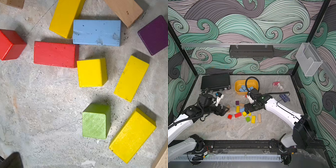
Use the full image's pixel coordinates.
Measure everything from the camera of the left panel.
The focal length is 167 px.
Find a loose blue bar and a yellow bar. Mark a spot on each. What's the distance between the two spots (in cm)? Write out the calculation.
Loose blue bar: pixel (96, 32), depth ≈ 20.6 cm
Yellow bar: pixel (68, 10), depth ≈ 21.4 cm
Gap across the image ≈ 4.6 cm
Depth gap = 21.4 - 20.6 = 0.8 cm
Straight-line distance = √(gap across the image² + depth gap²) = √(4.6² + 0.8²) = 4.7 cm
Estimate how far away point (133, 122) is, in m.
0.21
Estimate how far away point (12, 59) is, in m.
0.26
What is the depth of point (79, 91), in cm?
23.5
